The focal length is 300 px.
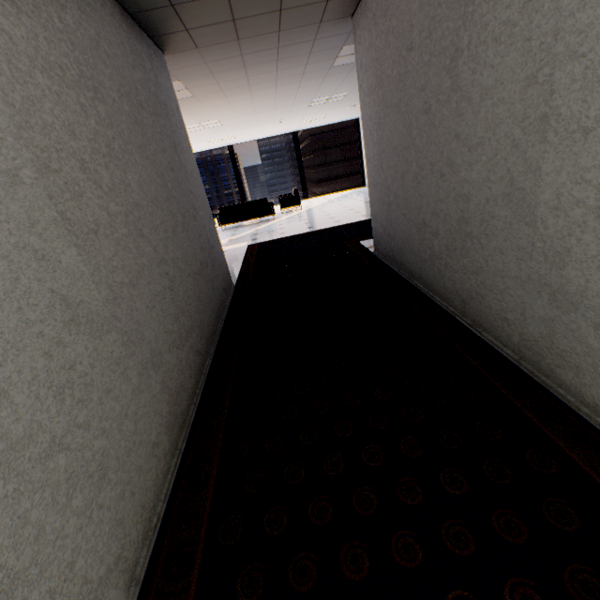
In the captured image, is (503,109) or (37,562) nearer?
(37,562)

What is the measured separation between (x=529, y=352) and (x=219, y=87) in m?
5.94

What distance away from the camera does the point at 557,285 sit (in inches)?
63.0

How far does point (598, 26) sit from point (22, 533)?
265 cm

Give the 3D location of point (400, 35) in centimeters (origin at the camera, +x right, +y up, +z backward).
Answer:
(88, 232, -262)

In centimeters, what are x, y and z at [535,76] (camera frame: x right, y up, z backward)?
(115, 109, -147)

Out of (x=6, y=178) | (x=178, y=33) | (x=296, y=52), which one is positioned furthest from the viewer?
(x=296, y=52)

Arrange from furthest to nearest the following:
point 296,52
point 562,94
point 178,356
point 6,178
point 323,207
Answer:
point 323,207
point 296,52
point 178,356
point 562,94
point 6,178

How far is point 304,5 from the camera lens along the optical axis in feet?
10.2

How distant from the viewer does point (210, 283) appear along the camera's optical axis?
3418mm

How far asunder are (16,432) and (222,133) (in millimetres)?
11052

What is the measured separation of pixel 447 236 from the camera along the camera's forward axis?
8.43 feet

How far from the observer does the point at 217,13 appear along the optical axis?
9.65ft

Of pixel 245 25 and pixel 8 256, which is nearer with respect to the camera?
pixel 8 256

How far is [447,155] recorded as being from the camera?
2.32 metres

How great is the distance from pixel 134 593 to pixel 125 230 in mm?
1780

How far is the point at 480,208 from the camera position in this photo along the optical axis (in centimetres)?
208

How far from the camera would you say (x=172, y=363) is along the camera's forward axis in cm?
205

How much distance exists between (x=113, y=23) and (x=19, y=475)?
3057 millimetres

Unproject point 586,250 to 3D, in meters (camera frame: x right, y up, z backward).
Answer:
(1.34, 0.23, -1.41)

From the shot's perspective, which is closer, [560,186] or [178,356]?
[560,186]

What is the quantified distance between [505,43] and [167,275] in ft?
8.23

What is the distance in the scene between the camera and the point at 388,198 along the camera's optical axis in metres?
3.73
